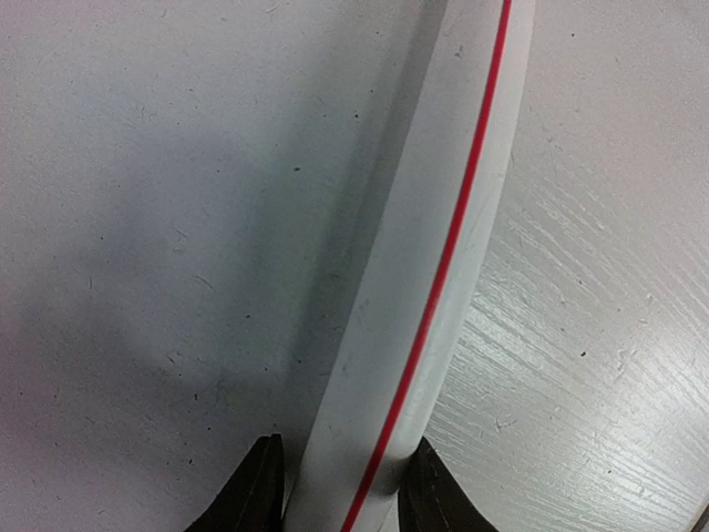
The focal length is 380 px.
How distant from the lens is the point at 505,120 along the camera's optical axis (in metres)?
0.091

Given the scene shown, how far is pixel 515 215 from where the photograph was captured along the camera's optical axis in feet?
0.322

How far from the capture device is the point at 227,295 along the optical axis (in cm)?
9.2

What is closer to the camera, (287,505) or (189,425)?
(287,505)

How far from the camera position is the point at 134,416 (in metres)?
0.089

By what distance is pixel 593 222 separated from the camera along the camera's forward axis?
0.332 feet

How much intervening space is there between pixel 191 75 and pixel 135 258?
52 millimetres

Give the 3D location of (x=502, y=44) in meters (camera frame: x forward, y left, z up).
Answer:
(0.090, -0.045, 0.061)

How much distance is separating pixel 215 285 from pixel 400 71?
0.250ft

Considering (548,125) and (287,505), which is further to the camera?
(548,125)

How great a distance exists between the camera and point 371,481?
8.0 cm

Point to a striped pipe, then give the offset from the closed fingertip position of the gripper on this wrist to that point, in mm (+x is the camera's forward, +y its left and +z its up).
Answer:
[443, 255], offset (-8, -23, 53)

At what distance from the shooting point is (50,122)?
0.282ft

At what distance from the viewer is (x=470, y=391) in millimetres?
98

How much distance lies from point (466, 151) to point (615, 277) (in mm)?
69

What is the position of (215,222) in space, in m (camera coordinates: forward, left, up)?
(0.091, 0.033, 0.009)
